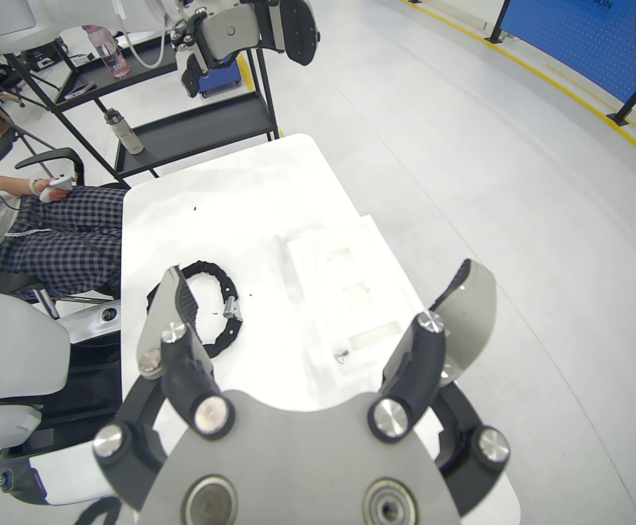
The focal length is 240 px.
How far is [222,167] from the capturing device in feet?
2.353

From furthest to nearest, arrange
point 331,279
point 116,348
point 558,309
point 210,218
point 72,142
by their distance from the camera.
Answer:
point 72,142
point 558,309
point 116,348
point 210,218
point 331,279

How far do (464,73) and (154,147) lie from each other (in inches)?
102.27

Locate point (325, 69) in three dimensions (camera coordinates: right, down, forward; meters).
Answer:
(0.166, -1.748, 2.199)

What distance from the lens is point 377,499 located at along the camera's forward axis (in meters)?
0.044

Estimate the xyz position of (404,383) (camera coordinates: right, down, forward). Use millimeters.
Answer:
(28, 38, 67)

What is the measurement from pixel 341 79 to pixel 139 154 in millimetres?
1822

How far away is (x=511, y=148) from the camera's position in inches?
58.91

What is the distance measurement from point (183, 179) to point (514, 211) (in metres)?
1.647

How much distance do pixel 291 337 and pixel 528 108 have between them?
2.536m

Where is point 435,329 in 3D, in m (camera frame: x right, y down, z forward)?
(0.043, 0.026, 0.077)

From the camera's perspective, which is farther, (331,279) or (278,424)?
(331,279)

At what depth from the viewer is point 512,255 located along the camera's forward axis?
114.2cm

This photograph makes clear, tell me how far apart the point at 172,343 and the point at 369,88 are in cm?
245.0

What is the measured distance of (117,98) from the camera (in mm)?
2318

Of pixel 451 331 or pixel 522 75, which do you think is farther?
pixel 522 75

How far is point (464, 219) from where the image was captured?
1.269 meters

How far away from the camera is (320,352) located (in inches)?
17.64

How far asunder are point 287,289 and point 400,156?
4.644ft

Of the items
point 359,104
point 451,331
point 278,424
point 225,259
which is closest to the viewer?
point 278,424

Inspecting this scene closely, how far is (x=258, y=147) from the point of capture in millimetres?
752

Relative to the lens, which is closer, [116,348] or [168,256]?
[168,256]

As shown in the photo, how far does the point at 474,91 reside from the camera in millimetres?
1844
